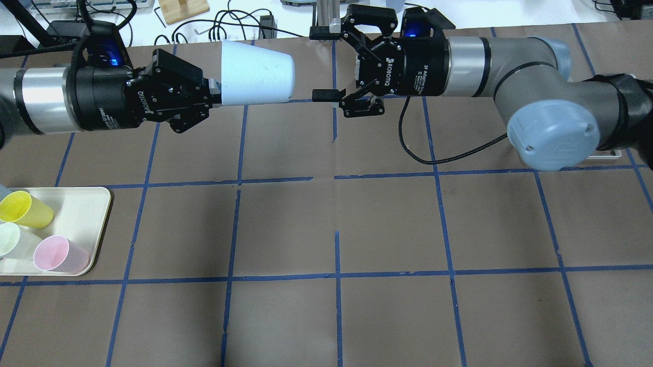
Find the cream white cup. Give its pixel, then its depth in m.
(16, 241), 0.779 m
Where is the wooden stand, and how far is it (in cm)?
(173, 11), 126.0 cm
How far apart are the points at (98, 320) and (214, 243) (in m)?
0.285
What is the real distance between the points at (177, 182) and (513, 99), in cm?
78.0
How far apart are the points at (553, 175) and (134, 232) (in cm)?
101.5
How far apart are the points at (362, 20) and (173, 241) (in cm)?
66.9
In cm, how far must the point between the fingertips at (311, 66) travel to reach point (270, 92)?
7.8
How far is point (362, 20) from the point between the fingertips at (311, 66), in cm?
9.3
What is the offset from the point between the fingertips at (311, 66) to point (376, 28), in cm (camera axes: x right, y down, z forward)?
7.9, -2.6, -5.3
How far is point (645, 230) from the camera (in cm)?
79.2
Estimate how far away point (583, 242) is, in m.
0.789
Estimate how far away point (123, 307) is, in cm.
78.1
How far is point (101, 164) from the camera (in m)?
0.943
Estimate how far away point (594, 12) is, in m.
1.159
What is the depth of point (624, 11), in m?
1.116
